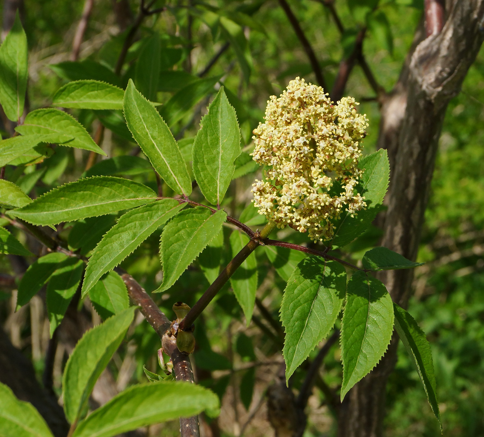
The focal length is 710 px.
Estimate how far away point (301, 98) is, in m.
0.296
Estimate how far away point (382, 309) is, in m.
0.298
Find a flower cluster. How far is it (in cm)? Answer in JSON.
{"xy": [308, 159], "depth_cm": 29.8}
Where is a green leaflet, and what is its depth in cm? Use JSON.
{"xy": [85, 200], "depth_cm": 29.7}
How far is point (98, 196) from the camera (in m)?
0.300
